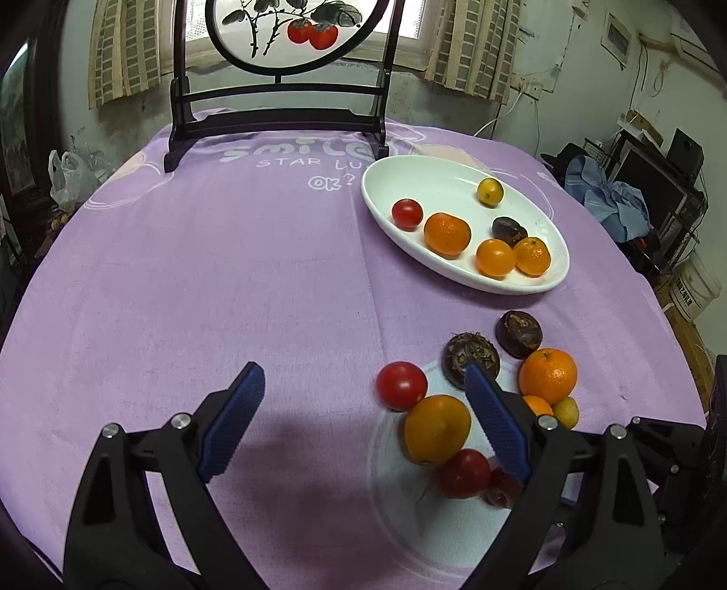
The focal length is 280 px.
**Guess how far the red tomato @ (406, 213) is from the lens. No need to be exact. Answer in a sentence.**
The distance between the lens and the red tomato @ (406, 213) is 26cm.

**How much farther from the viewer is the white oval plate @ (436, 182) than the purple cloth @ (227, 272)? No need to be exact. Answer in a sentence.**
The white oval plate @ (436, 182) is more remote from the camera than the purple cloth @ (227, 272) by 15cm.

**If I'm looking through this camera, how far away is the black wooden stand @ (277, 114)? No need to be exact. Answer in a sentence.**
Looking through the camera, the black wooden stand @ (277, 114) is about 37cm away.

**Can you tell if the orange-yellow tomato @ (436, 429) is more than 30cm away from the camera?**
No

**Of the two, the spot at pixel (577, 350) and the spot at pixel (455, 494), which is closest to the camera? Answer in a sentence.**
Between the spot at pixel (577, 350) and the spot at pixel (455, 494), the one more in the foreground is the spot at pixel (455, 494).

**Is the spot at pixel (127, 298) less than 9cm away from where the picture was taken?**
No

**Distance from camera: which is greater, the spot at pixel (313, 218) or the spot at pixel (395, 489)? Answer in a sentence.**
Seen from the camera, of the spot at pixel (313, 218) and the spot at pixel (395, 489) the further one is the spot at pixel (313, 218).

